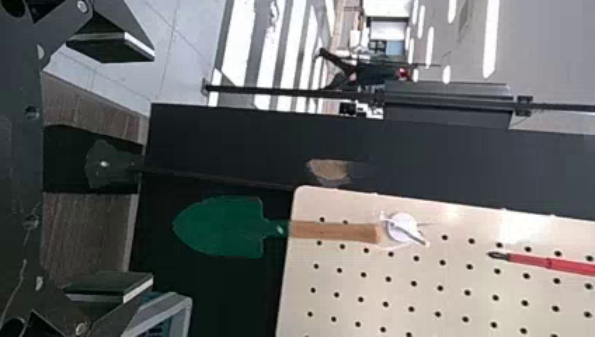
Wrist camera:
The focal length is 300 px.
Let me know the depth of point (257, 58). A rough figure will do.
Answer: 2413 millimeters
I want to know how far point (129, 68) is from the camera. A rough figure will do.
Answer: 1341 millimeters
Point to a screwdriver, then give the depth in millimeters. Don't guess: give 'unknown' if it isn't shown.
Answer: (547, 263), 253 millimeters
